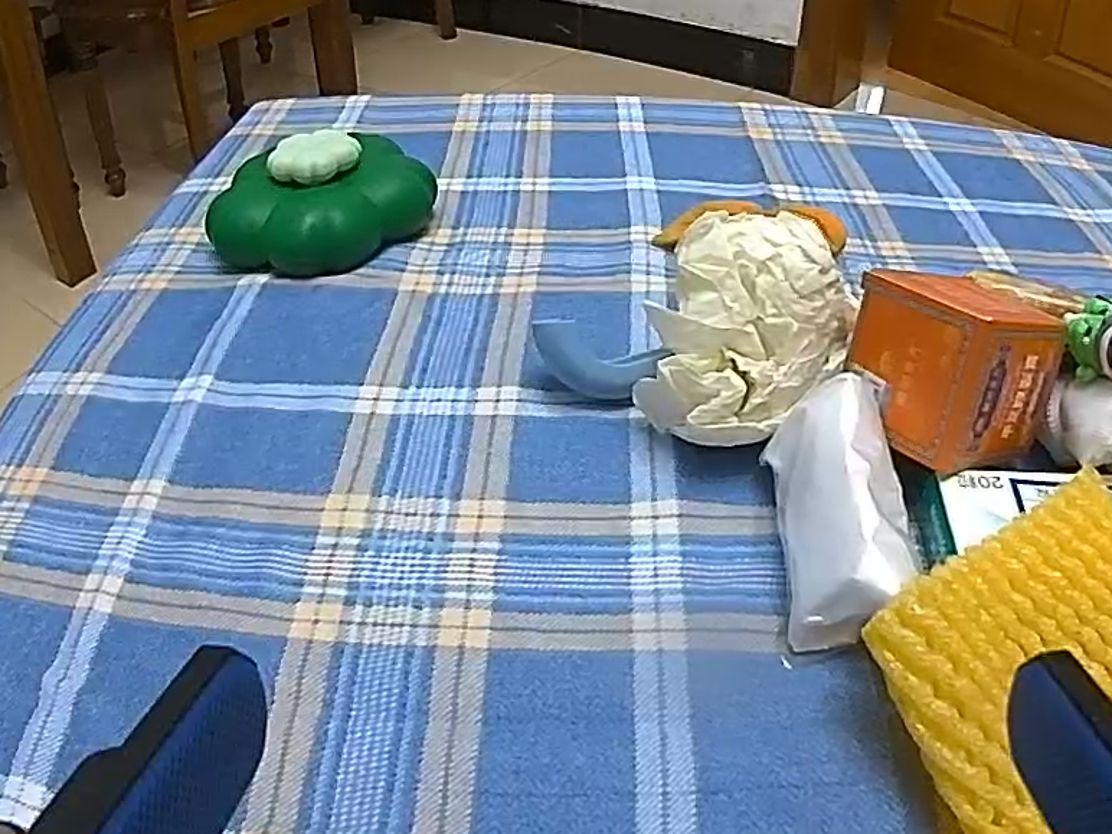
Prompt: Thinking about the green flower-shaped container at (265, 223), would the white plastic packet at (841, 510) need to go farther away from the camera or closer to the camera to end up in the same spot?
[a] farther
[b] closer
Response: [a]

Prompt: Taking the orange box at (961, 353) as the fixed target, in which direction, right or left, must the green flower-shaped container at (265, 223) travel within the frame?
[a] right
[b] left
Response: [a]

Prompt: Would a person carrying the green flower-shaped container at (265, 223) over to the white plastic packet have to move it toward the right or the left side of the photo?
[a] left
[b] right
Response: [b]

